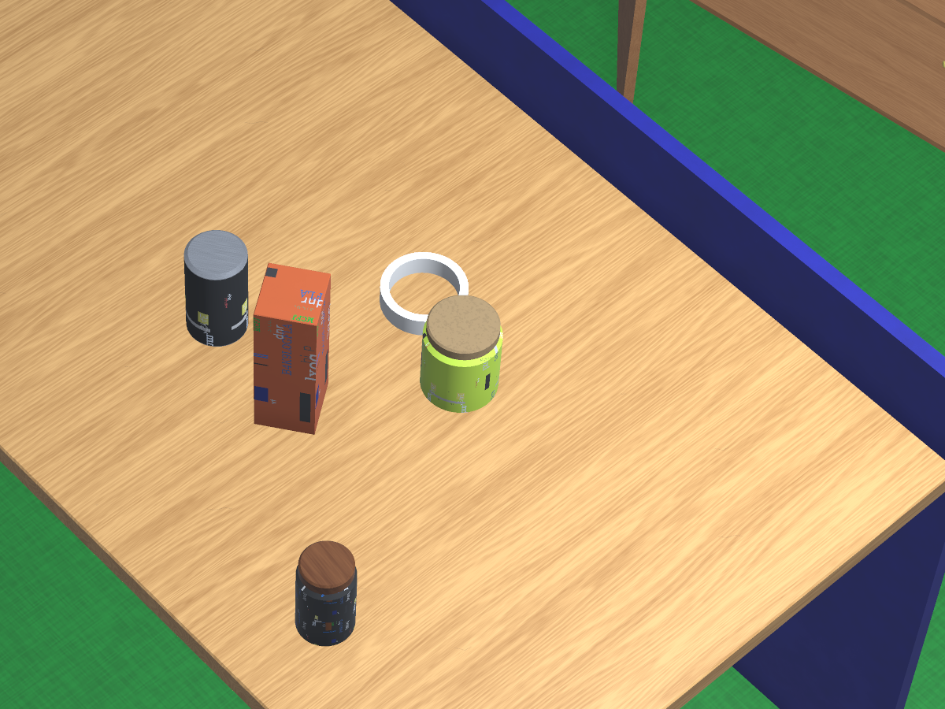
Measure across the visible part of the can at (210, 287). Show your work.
Physical size ~ 6.4 cm
Endpoints: (185, 288), (247, 287)
Size in pixels = sqrt((247 - 185)**2 + (288 - 287)**2) = 62 px
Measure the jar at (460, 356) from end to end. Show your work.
Physical size ~ 12.5 cm
Endpoints: (456, 412), (465, 295)
Size in pixels = sqrt((465 - 456)**2 + (412 - 295)**2) = 117 px
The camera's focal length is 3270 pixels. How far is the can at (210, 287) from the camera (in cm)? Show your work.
Depth = focal length * physical size / size in pixels = 3270 * 6.4 / 62 = 337.5 cm
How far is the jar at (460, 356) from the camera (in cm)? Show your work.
Depth = focal length * physical size / size in pixels = 3270 * 12.5 / 117 = 349.4 cm
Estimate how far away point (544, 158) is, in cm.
363.9
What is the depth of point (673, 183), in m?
3.523
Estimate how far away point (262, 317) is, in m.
3.252
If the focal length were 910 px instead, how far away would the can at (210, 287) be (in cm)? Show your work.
Depth = focal length * physical size / size in pixels = 910 * 6.4 / 62 = 93.9 cm
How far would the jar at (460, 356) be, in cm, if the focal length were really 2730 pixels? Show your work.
Depth = focal length * physical size / size in pixels = 2730 * 12.5 / 117 = 291.7 cm
